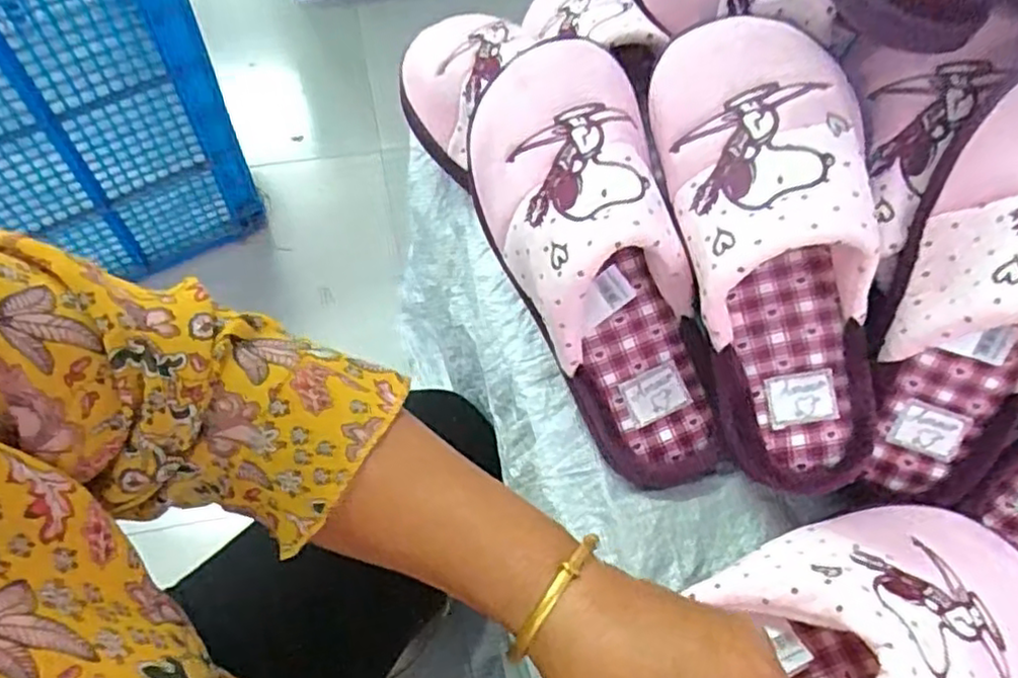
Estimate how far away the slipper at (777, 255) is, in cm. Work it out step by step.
Edges: (728, 17), (844, 485)
True span parallel to the image plane ≈ 23.9 cm
Span in pixels = √((844 − 728)² + (485 − 17)²) = 482 px
Focal length ≈ 700 px
Distance = focal length × true span ÷ span in pixels = 700 × 23.9 ÷ 482 = 34.7 cm
